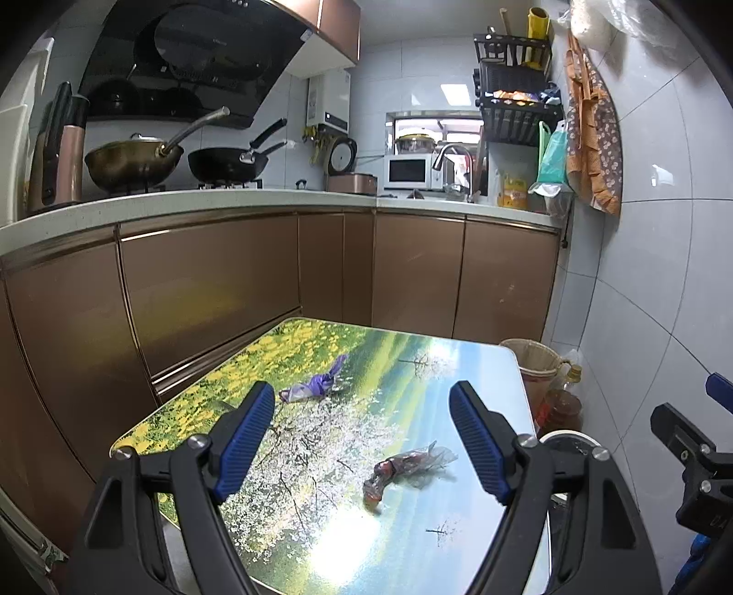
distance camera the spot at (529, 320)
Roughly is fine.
117 centimeters
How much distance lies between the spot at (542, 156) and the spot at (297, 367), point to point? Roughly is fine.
116 centimeters
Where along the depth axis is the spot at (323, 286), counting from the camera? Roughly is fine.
107 centimeters
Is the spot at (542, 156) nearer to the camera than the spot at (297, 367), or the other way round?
the spot at (297, 367)
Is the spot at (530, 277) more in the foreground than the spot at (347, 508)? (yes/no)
no
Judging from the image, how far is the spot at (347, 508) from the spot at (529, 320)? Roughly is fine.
124 centimeters
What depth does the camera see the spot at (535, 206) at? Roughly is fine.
140 centimeters
